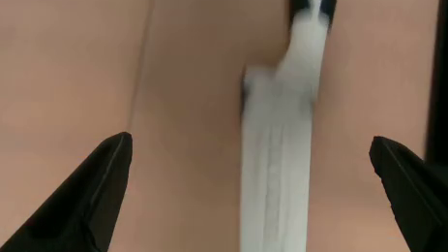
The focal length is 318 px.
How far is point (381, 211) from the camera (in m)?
0.216
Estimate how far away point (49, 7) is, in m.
0.228
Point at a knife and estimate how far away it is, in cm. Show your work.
Position in the image: (279, 211)
Endpoints: (242, 143), (309, 150)
Apparent size = sqrt((309 - 242)^2 + (150 - 143)^2) = 67 px
True size ≈ 4.5 cm
Distance from the camera = focal length * true size / apparent size = 318 * 4.5 / 67 = 21.4 cm
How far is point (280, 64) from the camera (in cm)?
22.7
